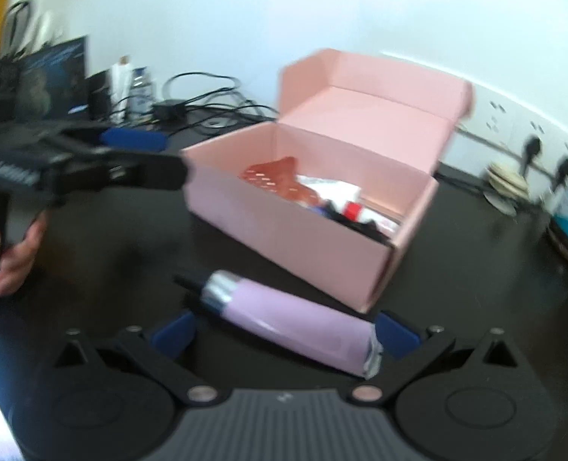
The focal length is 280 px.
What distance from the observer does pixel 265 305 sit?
13.8 centimetres

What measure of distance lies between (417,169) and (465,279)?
9.9 centimetres

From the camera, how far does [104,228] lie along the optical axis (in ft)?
0.692

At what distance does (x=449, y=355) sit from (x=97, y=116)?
0.782 metres

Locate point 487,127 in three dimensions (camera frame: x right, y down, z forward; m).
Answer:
(0.331, -0.174, 0.344)

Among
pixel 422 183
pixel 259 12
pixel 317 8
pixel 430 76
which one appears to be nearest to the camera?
pixel 422 183

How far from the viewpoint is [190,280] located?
6.12 inches

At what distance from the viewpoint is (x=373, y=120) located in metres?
0.258

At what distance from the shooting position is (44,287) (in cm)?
15.1

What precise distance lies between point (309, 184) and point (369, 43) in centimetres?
32.1

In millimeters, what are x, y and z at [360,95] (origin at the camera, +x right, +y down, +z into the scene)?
(90, -160, 293)

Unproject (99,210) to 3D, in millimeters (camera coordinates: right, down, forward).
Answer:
(-182, -23, 233)

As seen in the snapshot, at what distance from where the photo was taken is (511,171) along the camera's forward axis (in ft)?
1.132

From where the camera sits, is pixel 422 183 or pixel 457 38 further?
pixel 457 38

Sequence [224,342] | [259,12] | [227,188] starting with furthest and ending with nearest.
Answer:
[259,12] > [227,188] > [224,342]

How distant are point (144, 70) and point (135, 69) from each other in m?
0.027

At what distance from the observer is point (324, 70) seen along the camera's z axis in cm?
30.4

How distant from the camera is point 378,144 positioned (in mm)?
233

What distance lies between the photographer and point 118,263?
180 mm

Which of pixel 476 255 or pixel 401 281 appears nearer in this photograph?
pixel 401 281

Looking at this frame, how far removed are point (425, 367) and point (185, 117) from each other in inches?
21.59

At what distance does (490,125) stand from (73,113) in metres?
0.843

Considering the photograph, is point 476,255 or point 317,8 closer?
point 476,255
